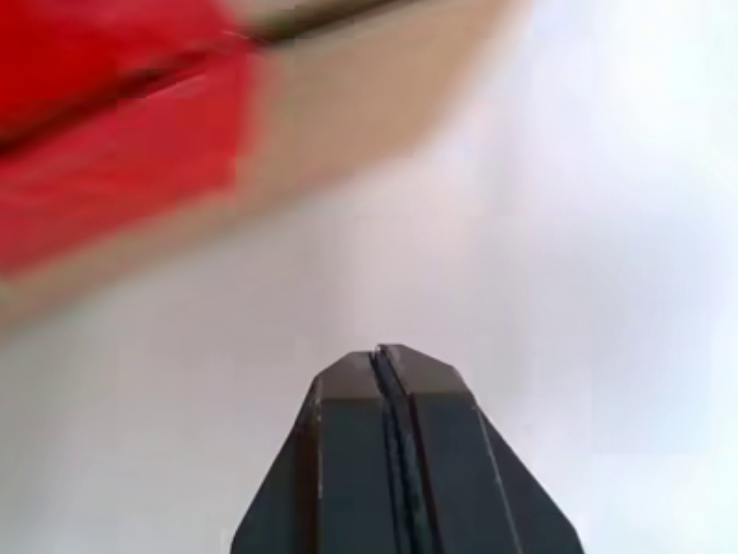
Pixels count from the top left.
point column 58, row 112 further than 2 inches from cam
Yes
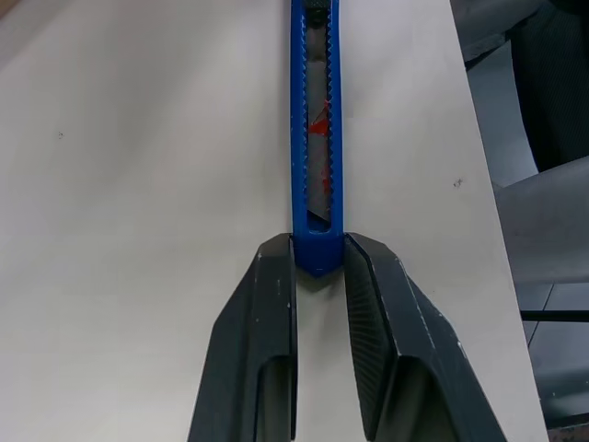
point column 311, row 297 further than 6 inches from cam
No
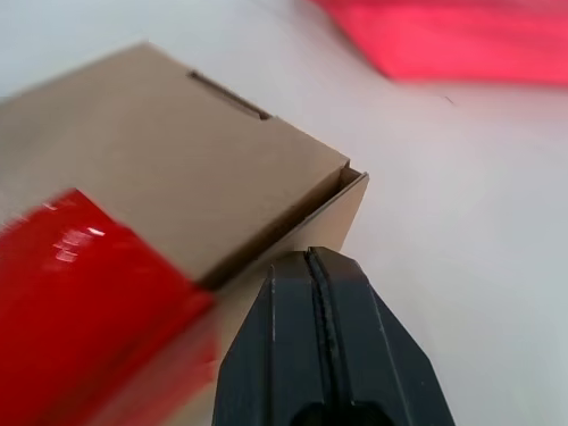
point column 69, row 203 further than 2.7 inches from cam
Yes
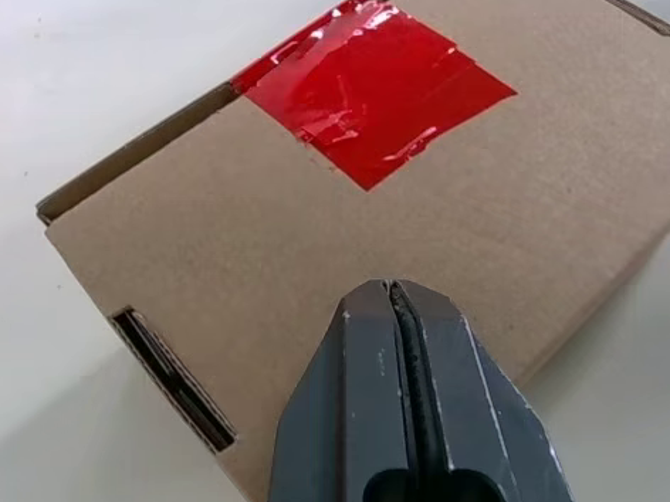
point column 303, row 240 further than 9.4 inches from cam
No
